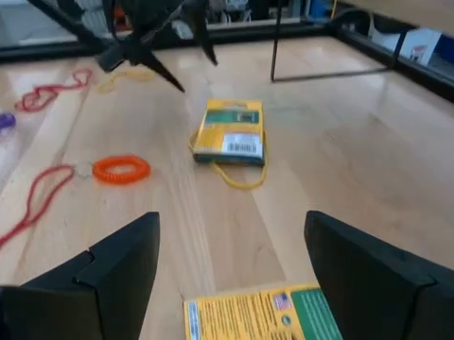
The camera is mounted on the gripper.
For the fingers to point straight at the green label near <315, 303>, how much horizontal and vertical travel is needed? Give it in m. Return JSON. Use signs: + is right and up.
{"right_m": 0.058, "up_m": -0.084}
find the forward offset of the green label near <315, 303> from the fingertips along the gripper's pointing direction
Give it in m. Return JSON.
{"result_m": 0.050}
